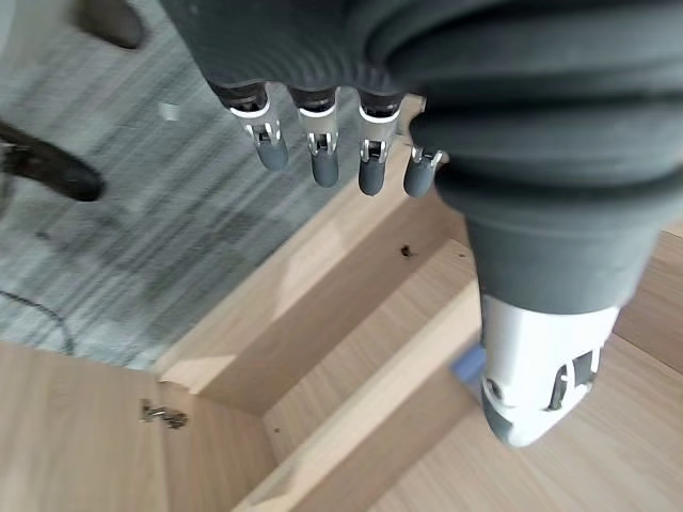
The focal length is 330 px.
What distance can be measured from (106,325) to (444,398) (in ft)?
2.283

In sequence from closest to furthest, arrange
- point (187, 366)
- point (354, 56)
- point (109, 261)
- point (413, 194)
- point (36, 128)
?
point (354, 56)
point (413, 194)
point (36, 128)
point (109, 261)
point (187, 366)

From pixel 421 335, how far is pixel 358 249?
0.386m

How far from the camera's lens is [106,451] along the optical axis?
0.556m

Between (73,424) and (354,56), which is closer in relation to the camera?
(354,56)

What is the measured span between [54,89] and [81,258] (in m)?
0.283

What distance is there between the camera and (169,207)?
2.120 feet

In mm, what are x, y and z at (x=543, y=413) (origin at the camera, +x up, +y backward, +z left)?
(-31, -76, -44)

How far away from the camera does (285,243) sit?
774 mm

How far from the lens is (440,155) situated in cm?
15.2

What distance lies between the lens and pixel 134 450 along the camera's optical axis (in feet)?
1.935

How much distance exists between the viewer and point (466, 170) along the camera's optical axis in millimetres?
60

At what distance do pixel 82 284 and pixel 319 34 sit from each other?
76.8cm

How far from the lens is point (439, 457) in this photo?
699 millimetres

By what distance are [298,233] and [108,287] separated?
1.290ft

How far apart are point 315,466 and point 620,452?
1.687 ft

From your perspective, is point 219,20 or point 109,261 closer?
point 219,20

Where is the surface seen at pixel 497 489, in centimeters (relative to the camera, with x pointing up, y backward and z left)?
(-39.9, -62.3, -27.7)

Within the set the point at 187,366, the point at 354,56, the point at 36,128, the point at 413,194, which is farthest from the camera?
the point at 187,366

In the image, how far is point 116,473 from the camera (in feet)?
1.775

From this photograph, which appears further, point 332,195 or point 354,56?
point 332,195

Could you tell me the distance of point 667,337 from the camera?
21.13 inches

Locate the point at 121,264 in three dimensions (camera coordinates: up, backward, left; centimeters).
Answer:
(2.1, -65.4, 44.5)
